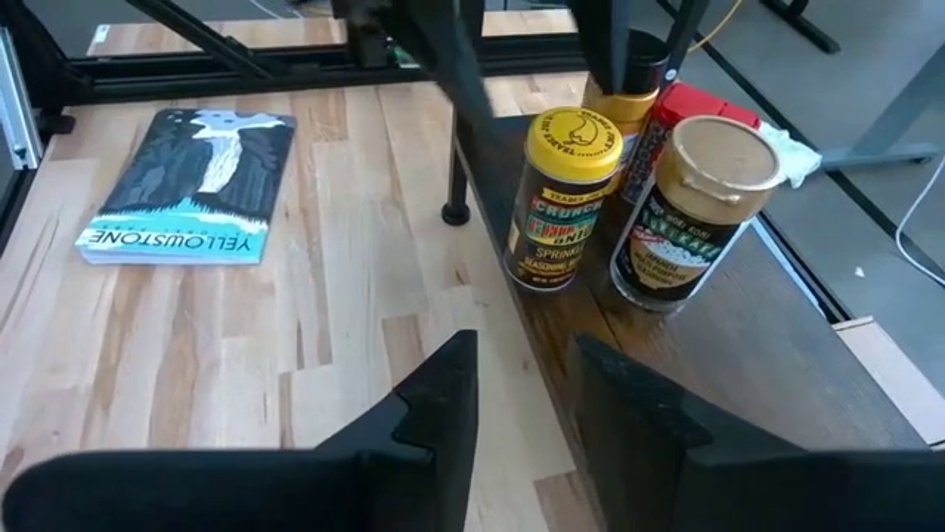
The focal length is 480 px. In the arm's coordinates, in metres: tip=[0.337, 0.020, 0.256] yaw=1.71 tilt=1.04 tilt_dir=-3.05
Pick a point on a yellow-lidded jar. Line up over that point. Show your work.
Yellow-lidded jar: pixel (569, 192)
Going straight down, the gripper lands: below the image
Error right in the image ≈ 0.039 m
Error up in the image ≈ 0.132 m
Image right, in the arm's axes = (cos(yaw), sin(yaw)) = (cos(1.71), sin(1.71)) = (-0.139, 0.990)
Image up, in the arm's axes = (-sin(yaw), cos(yaw)) = (-0.990, -0.139)
Move = error right * image right + error up * image up = 0.039 * (-0.139, 0.990) + 0.132 * (-0.990, -0.139) = (-0.136, 0.020) m
New position = tip + move = (0.337, 0.020) + (-0.136, 0.020) = (0.201, 0.040) m
Length of the move = sqrt((-0.136)^2 + 0.020^2) = 0.137 m
Lined up already (within 0.02 m)? 0.137 >= 0.02, so no
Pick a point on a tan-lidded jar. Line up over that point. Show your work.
Tan-lidded jar: pixel (694, 207)
Going straight down, the gripper lands: below the image
Error right in the image ≈ 0.101 m
Error up in the image ≈ 0.121 m
Image right, in the arm's axes = (cos(yaw), sin(yaw)) = (cos(1.71), sin(1.71)) = (-0.139, 0.990)
Image up, in the arm's axes = (-sin(yaw), cos(yaw)) = (-0.990, -0.139)
Move = error right * image right + error up * image up = 0.101 * (-0.139, 0.990) + 0.121 * (-0.990, -0.139) = (-0.134, 0.083) m
New position = tip + move = (0.337, 0.020) + (-0.134, 0.083) = (0.203, 0.103) m
Length of the move = sqrt((-0.134)^2 + 0.083^2) = 0.158 m
Lined up already (within 0.02 m)? 0.158 >= 0.02, so no
